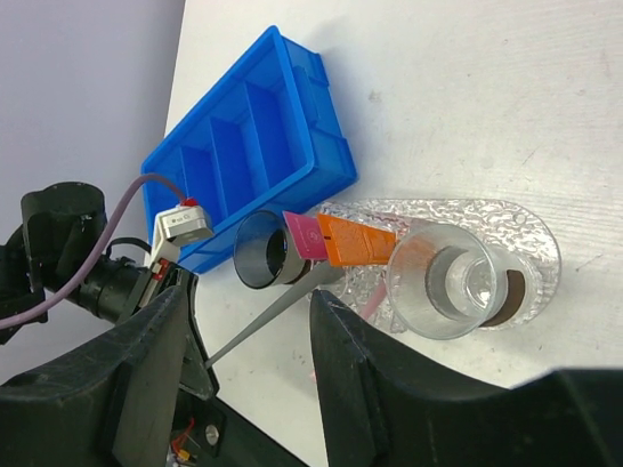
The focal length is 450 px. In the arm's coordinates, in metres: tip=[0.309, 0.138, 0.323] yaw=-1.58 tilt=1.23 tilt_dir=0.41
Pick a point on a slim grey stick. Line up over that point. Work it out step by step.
Slim grey stick: pixel (322, 273)
Where the gripper would land: (552, 307)
Offset right in the picture: about -0.199 m
Offset up in the picture: about 0.038 m
Picture right, in the arm's axes = (cos(yaw), sin(yaw)) = (cos(-1.58), sin(-1.58)) = (-0.009, -1.000)
Picture up, in the arm's axes = (-sin(yaw), cos(yaw)) = (1.000, -0.009)
Move = offset right * picture right + offset up * picture up = -0.199 * (-0.009, -1.000) + 0.038 * (1.000, -0.009) = (0.040, 0.199) m
Target = tip + move = (0.309, 0.138) + (0.040, 0.199) = (0.349, 0.337) m
Distance to move = sqrt(0.040^2 + 0.199^2) = 0.203 m
Lined up already (within 0.02 m)? 0.203 >= 0.02, so no
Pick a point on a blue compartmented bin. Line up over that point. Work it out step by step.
Blue compartmented bin: pixel (261, 144)
Where the gripper would land: (552, 307)
Offset right in the picture: about -0.282 m
Offset up in the picture: about 0.204 m
Picture right, in the arm's axes = (cos(yaw), sin(yaw)) = (cos(-1.58), sin(-1.58)) = (-0.009, -1.000)
Picture up, in the arm's axes = (-sin(yaw), cos(yaw)) = (1.000, -0.009)
Move = offset right * picture right + offset up * picture up = -0.282 * (-0.009, -1.000) + 0.204 * (1.000, -0.009) = (0.207, 0.280) m
Target = tip + move = (0.309, 0.138) + (0.207, 0.280) = (0.516, 0.418) m
Distance to move = sqrt(0.207^2 + 0.280^2) = 0.348 m
Lined up already (within 0.02 m)? 0.348 >= 0.02, so no
